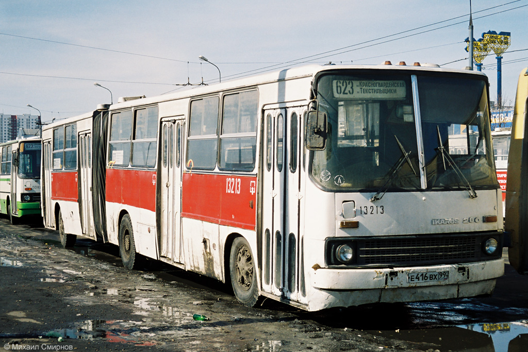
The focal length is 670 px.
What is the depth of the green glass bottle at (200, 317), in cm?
816.4
